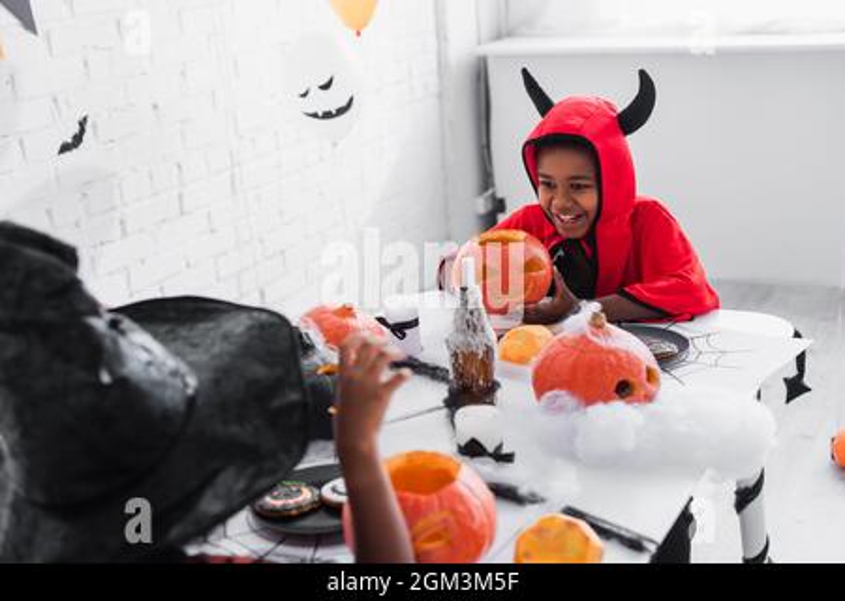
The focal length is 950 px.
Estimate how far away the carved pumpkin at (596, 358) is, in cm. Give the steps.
Opposite edges: (530, 374), (660, 373)
True span ~ 19.6 cm
Span in the image = sqrt((660 - 530)**2 + (374 - 373)**2) = 130 px
Distance from the camera = focal length * true span / span in the image = 950 * 19.6 / 130 = 143.2 cm
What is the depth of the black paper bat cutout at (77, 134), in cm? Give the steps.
Opposite edges: (87, 114), (57, 155)
True span ~ 12.9 cm
Span in the image = sqrt((87 - 57)**2 + (155 - 114)**2) = 51 px
Distance from the camera = focal length * true span / span in the image = 950 * 12.9 / 51 = 240.3 cm
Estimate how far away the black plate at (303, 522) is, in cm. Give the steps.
Opposite edges: (251, 509), (340, 509)
True span ~ 11.3 cm
Span in the image = 340 - 251 = 89 px
Distance from the camera = focal length * true span / span in the image = 950 * 11.3 / 89 = 120.6 cm
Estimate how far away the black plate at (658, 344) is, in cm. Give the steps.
Opposite edges: (626, 323), (671, 368)
True span ~ 12.1 cm
Span in the image = sqrt((671 - 626)**2 + (368 - 323)**2) = 64 px
Distance from the camera = focal length * true span / span in the image = 950 * 12.1 / 64 = 179.6 cm
